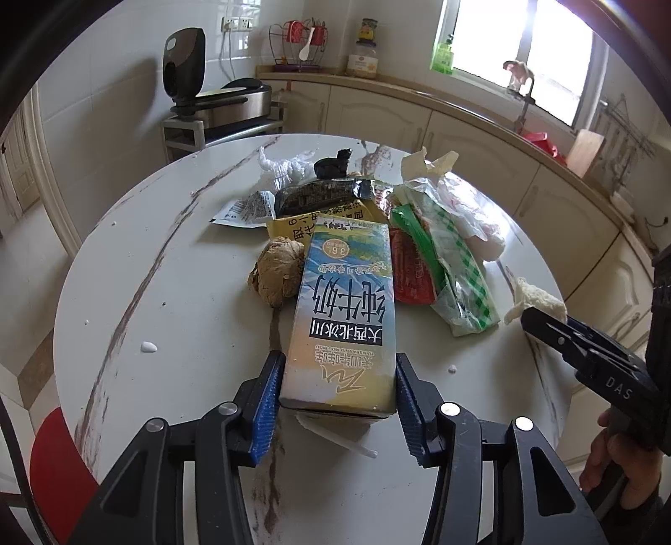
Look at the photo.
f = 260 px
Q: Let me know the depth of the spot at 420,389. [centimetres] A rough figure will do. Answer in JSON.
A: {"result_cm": 9}
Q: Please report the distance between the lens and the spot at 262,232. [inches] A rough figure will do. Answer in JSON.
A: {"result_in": 10}
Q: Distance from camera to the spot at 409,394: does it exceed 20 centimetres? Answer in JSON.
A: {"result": false}
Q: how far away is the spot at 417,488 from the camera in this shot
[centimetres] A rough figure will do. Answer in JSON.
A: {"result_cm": 13}
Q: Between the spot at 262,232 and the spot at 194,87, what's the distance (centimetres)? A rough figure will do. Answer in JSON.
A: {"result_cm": 78}
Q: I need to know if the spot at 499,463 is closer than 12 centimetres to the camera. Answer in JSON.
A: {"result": true}
